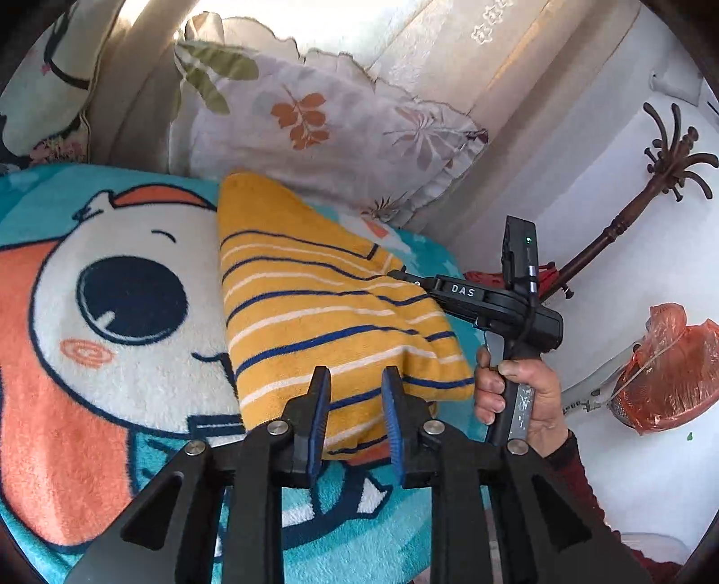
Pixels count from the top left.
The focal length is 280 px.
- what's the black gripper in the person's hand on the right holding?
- it's holding the edge of a yellow cloth with blue and white stripes.
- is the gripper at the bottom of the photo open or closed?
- it's open, with a gap between its two jaws.
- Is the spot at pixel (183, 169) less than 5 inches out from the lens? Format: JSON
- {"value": false}
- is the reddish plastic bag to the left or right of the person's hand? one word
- right
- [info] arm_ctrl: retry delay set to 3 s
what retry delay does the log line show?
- the retry delay is 3 s.
